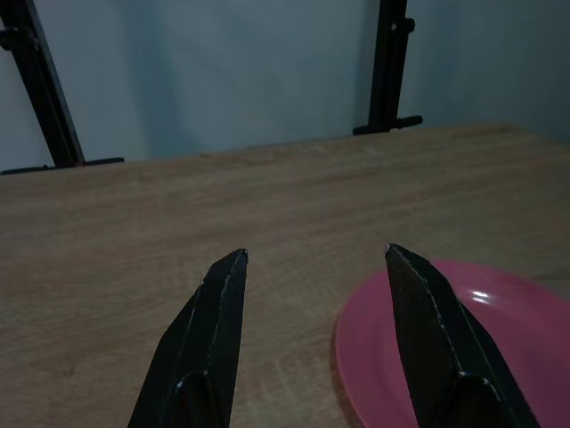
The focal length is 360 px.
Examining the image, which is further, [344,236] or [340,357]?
[344,236]

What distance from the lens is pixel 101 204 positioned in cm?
44.3

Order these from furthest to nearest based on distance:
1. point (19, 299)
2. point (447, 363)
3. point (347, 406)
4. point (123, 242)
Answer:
point (123, 242) → point (19, 299) → point (347, 406) → point (447, 363)

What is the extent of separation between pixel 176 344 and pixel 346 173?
47.2 cm

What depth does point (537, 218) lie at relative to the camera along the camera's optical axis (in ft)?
1.402

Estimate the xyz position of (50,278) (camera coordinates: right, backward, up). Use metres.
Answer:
(-0.215, -0.332, -0.059)

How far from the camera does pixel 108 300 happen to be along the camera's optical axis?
1.018 feet

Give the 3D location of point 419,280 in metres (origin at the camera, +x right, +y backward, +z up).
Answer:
(0.032, -0.087, -0.016)

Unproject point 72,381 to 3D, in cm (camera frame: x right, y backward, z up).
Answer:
(-14.5, -24.7, -11.3)

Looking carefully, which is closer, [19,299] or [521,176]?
[19,299]

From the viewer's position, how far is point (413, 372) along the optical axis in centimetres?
8.4

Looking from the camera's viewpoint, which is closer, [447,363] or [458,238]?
[447,363]

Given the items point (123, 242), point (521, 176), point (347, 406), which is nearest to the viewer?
point (347, 406)

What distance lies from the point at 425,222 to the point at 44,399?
15.06 inches

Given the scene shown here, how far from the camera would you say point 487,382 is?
2.50 inches

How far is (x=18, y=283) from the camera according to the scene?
327mm

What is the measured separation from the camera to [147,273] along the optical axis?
341mm

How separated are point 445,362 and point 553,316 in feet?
0.943

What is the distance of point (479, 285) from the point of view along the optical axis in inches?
12.48

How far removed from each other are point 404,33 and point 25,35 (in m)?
0.799

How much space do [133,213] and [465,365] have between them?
16.51 inches

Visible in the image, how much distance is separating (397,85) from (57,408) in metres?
0.951

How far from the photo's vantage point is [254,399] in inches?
9.36
